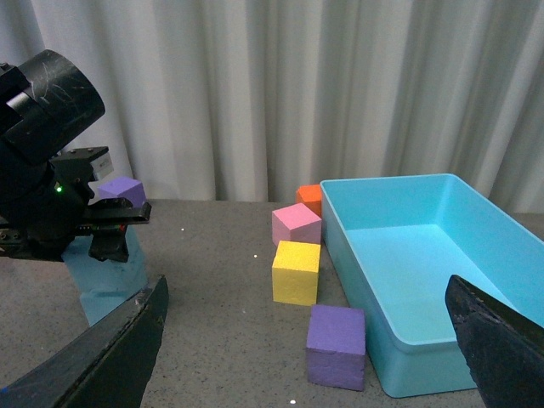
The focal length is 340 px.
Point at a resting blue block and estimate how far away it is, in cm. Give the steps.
Position in the image: (106, 282)
Edges: (76, 284), (144, 257)
Size in pixels = sqrt((144 - 76)**2 + (284 - 257)**2) = 73 px
Physical size ~ 8.5 cm
Depth = focal length * physical size / size in pixels = 340 * 8.5 / 73 = 39.6 cm
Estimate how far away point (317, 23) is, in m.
0.536
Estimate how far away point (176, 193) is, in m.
0.709
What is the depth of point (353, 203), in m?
0.584
